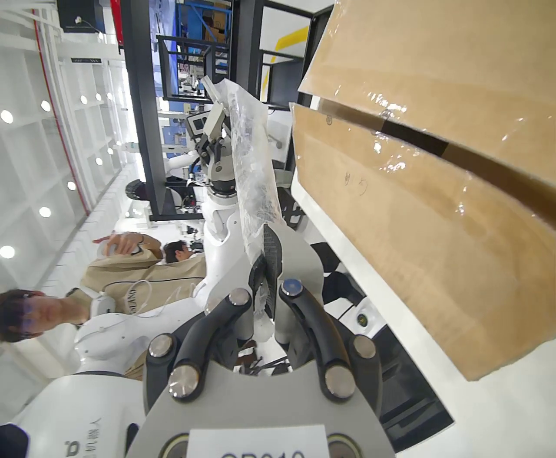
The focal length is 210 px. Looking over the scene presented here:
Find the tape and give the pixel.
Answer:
(252, 165)

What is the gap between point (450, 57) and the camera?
121 mm

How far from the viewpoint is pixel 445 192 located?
0.434 ft

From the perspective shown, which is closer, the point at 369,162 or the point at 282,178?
the point at 369,162

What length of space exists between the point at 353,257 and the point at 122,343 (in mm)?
528

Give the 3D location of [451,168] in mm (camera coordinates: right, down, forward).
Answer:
(112, -39, 125)

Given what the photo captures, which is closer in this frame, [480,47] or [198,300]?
[480,47]

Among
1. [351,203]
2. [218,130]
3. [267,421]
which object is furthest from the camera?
[218,130]

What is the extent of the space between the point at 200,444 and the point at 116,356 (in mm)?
523

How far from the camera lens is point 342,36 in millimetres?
214

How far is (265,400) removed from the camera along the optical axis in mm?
61

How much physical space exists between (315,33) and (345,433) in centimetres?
115.9

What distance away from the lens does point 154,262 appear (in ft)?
2.535

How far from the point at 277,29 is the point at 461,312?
2717 mm

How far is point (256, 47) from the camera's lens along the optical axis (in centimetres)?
58.5

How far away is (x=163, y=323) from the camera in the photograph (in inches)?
18.93

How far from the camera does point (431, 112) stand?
134mm

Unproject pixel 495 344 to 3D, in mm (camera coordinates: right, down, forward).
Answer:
(137, 69, 117)
